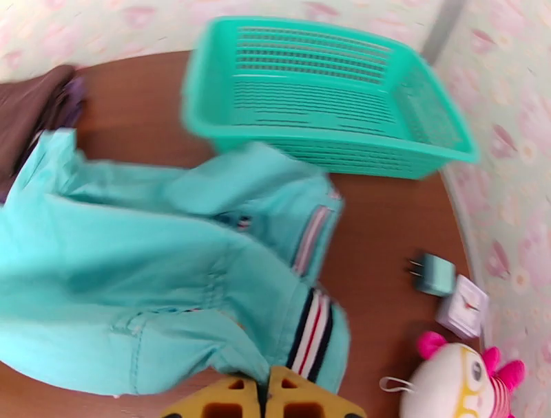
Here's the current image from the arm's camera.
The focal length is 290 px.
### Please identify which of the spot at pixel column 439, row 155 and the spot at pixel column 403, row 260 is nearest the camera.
The spot at pixel column 439, row 155 is nearer the lens.

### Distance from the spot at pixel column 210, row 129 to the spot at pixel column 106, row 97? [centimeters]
Close to 29.9 cm.

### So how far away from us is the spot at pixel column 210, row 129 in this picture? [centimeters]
I'd estimate 23.5 cm.

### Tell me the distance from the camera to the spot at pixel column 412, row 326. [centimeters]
It's about 28.6 cm away.

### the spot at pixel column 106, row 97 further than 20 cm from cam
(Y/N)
Y

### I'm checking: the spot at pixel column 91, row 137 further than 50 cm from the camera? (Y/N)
N

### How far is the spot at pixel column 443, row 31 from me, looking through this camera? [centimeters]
37.4 cm.

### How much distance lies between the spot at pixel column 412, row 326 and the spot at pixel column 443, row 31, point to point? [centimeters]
About 53.8 cm apart.

